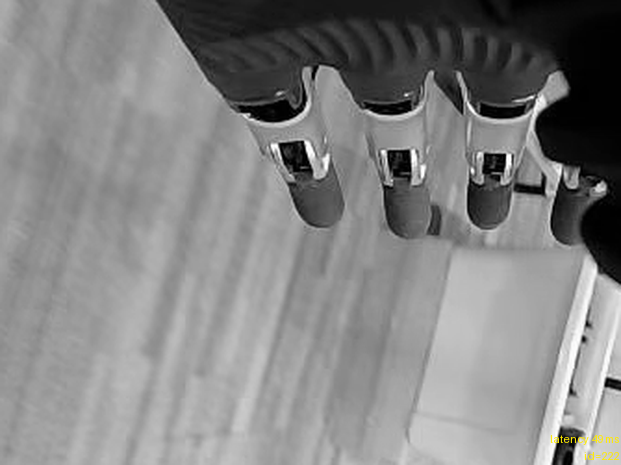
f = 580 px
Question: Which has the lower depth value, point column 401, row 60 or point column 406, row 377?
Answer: Point column 401, row 60 sits closer.

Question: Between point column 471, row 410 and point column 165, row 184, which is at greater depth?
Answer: Point column 471, row 410, it's more distant.

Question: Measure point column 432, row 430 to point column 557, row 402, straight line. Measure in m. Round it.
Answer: roughly 0.21 m

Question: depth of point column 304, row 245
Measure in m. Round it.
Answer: It's 0.87 m away.

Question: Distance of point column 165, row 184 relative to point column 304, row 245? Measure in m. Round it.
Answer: Just about 0.23 m.

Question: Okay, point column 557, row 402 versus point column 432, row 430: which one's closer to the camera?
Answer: Point column 557, row 402 is closer.

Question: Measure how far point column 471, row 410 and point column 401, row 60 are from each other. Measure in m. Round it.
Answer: Somewhere around 0.81 m.

